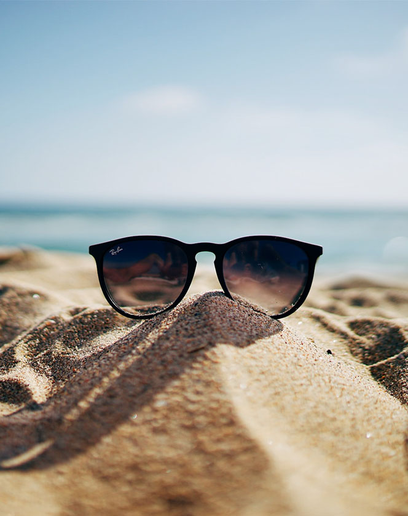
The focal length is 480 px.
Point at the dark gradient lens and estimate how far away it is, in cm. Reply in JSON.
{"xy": [266, 273], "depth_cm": 29.6}
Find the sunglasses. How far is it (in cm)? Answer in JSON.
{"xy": [176, 263], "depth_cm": 29.4}
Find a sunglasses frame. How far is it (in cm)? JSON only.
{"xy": [192, 264], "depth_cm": 29.1}
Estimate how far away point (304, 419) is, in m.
0.208
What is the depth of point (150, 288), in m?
0.297
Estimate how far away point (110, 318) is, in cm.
33.2
